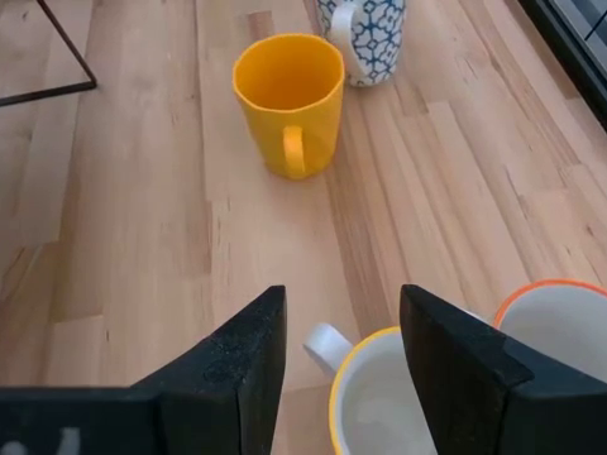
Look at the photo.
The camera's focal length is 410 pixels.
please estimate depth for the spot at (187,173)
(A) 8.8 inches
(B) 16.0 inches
(B)

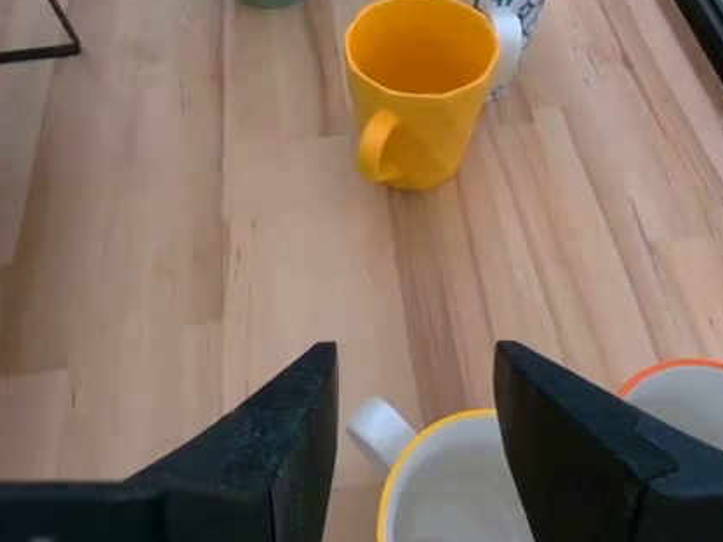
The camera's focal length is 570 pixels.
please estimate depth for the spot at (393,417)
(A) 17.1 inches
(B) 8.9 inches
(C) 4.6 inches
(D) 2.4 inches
(B)

